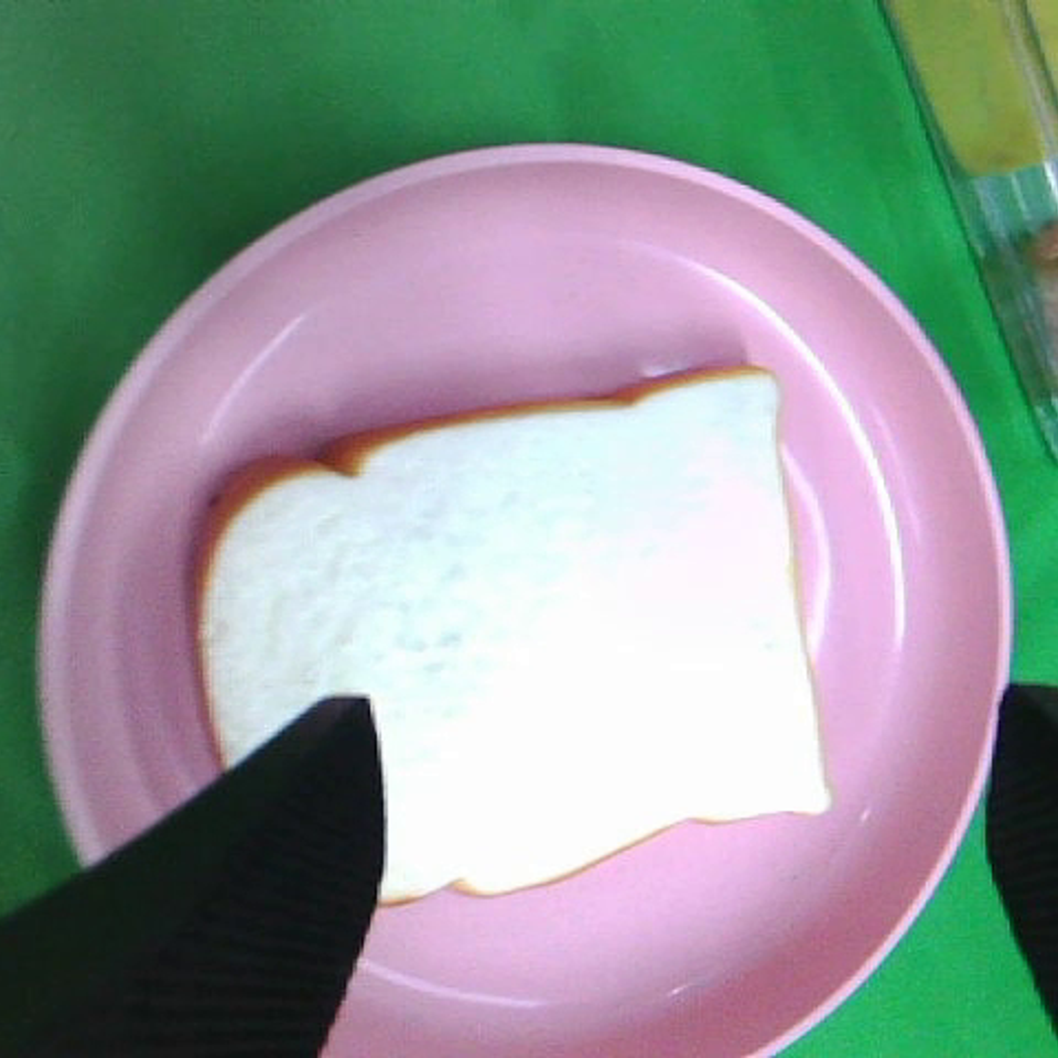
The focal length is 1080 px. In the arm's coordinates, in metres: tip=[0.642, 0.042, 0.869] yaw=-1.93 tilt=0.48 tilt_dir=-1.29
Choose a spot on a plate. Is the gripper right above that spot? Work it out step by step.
Plate: at (552, 270)
Going straight down, the gripper lands at: (464, 590)
Offset right in the image ≈ 0.023 m
Offset up in the image ≈ 0.067 m
Image right, in the arm's axes = (cos(yaw), sin(yaw)) = (cos(-1.93), sin(-1.93)) = (-0.352, -0.936)
Image up, in the arm's axes = (-sin(yaw), cos(yaw)) = (0.936, -0.352)
Move = offset right × image right + offset up × image up = 0.023 × (-0.352, -0.936) + 0.067 × (0.936, -0.352) = (0.055, -0.045) m
Goal = tip + move = (0.642, 0.042) + (0.055, -0.045) = (0.697, -0.003) m
Length of the move = √(0.055² + (-0.045)²) = 0.071 m
Lined up (within 0.02 m)? 0.071 ≥ 0.02, so no
